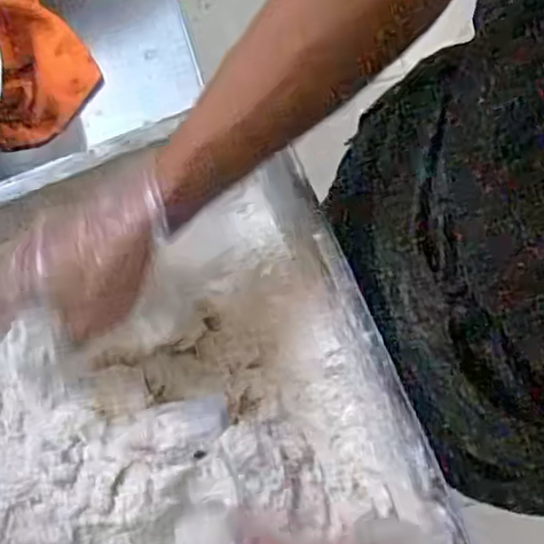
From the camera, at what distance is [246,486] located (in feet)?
1.74

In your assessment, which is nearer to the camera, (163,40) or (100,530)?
(100,530)

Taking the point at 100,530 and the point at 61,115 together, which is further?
the point at 61,115

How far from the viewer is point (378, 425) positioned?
1.754 feet

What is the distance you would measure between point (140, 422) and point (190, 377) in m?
0.06

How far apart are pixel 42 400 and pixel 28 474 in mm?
56

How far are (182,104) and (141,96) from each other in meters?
0.04

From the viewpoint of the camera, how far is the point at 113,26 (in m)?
0.63

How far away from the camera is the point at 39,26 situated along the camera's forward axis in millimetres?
606

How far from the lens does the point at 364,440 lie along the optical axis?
560mm

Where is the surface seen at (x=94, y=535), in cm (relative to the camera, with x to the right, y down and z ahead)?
(-12.7, 18.7, 52.5)

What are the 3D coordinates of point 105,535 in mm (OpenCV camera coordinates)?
(-119, 187, 526)

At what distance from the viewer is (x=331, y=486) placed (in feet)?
1.86

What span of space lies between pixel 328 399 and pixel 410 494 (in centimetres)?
8.9

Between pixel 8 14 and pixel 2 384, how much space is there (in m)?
0.30

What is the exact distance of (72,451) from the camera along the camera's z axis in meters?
0.53

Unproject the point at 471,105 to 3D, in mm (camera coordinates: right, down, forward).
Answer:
(97, -83, 391)

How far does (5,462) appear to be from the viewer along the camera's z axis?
537 millimetres

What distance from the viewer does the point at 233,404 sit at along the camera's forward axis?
560mm

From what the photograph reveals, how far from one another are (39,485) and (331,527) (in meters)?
0.21
